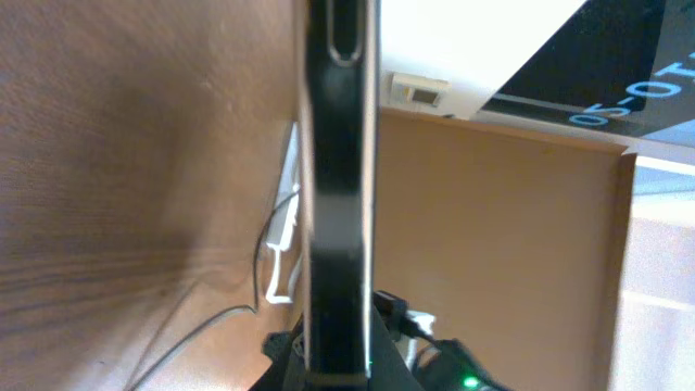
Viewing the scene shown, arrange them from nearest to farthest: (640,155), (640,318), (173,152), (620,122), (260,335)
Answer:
(173,152)
(260,335)
(620,122)
(640,155)
(640,318)

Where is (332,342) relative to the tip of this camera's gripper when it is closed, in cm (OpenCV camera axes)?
(-0.2, -0.7, -3.2)

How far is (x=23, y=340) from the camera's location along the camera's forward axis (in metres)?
0.17

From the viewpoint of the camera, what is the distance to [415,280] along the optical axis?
91.1 cm

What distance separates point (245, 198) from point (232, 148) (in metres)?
0.08

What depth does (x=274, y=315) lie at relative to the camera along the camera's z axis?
71.9 centimetres

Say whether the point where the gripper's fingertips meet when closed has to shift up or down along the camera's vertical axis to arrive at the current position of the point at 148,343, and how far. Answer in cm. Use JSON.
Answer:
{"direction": "down", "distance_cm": 8.3}

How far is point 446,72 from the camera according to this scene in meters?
0.71

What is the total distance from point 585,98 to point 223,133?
0.81 m

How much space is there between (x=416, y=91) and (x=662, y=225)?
6.751ft

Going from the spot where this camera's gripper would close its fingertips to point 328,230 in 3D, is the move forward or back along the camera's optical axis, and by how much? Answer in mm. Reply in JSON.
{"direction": "back", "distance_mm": 38}

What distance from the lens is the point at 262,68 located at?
1.311ft

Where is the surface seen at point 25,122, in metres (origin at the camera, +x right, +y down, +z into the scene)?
(-0.139, -0.032, 0.150)

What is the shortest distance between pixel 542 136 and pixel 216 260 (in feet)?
2.99

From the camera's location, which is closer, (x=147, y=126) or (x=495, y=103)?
(x=147, y=126)

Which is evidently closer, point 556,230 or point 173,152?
point 173,152

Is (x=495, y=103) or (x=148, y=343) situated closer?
(x=148, y=343)

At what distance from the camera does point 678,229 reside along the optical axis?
77.62 inches

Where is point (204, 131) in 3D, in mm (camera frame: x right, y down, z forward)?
(-123, -55, 300)

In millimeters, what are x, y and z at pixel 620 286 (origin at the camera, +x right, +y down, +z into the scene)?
(674, 223, 863)

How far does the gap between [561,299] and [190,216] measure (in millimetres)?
933

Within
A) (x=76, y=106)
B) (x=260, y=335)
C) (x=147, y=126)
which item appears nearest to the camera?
(x=76, y=106)

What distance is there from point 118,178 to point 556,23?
0.59 metres

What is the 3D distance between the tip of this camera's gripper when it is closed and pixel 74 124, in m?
0.17

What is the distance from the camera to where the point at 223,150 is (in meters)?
0.34

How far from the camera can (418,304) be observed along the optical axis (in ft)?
2.97

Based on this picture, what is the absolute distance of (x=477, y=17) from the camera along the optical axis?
52.9cm
